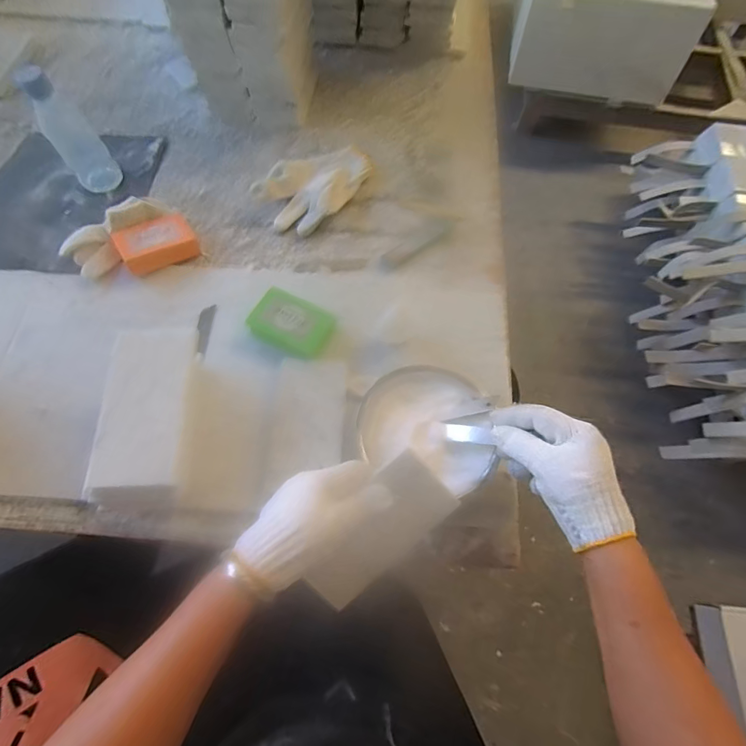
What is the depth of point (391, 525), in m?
0.371
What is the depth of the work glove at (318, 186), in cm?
60.5
